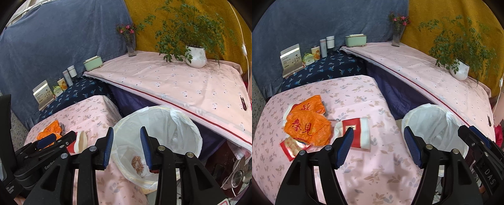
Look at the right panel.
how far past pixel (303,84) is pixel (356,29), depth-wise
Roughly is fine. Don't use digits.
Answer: thirty centimetres
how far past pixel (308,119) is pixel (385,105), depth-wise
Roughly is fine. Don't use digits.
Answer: thirteen centimetres
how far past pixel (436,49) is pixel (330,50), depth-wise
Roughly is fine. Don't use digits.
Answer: twenty-eight centimetres
